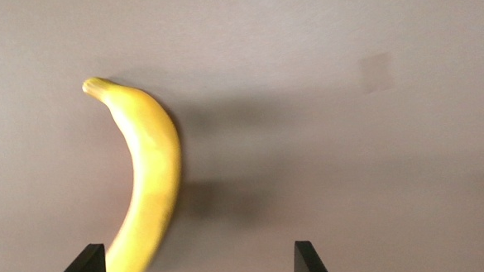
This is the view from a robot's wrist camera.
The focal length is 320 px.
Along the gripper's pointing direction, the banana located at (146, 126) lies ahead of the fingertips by 9.8 cm.
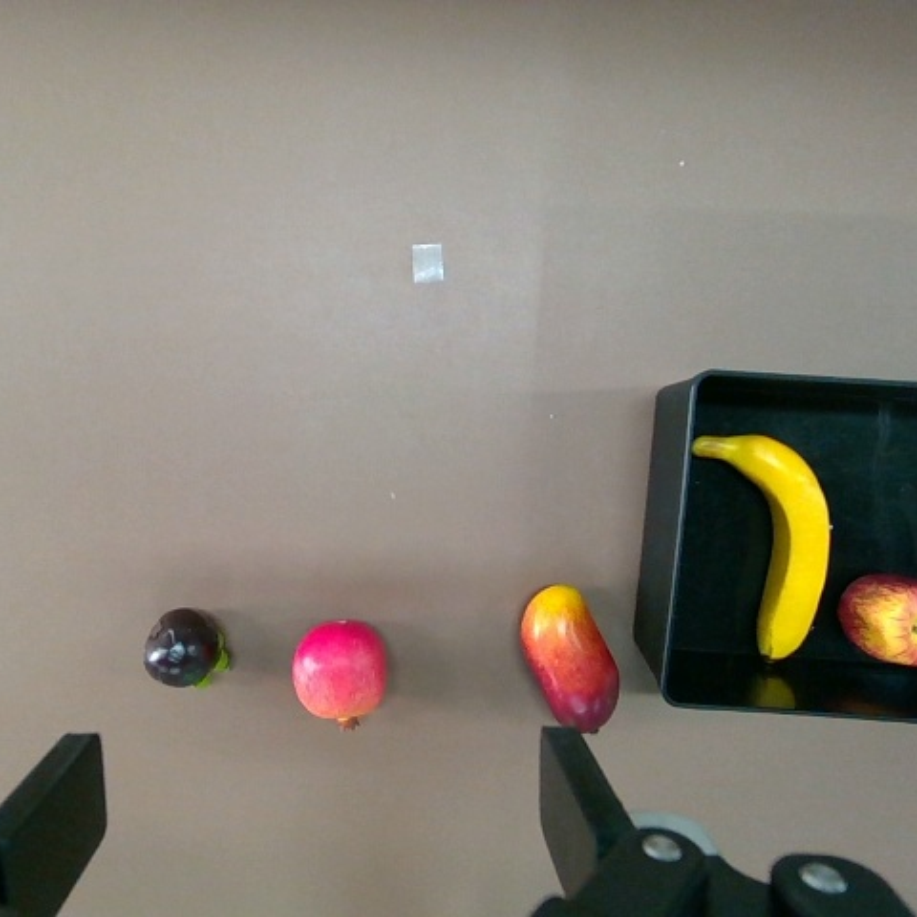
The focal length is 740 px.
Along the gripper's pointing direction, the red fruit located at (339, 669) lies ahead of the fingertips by 38.9 cm.
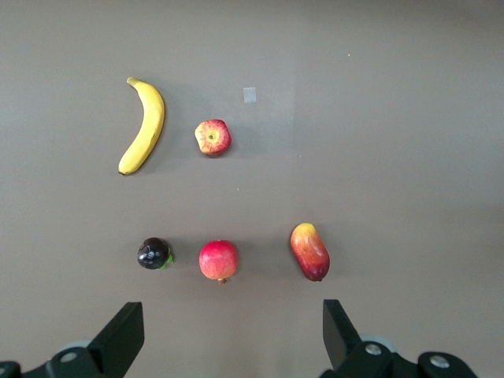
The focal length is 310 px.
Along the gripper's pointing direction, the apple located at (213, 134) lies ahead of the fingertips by 41.5 cm.
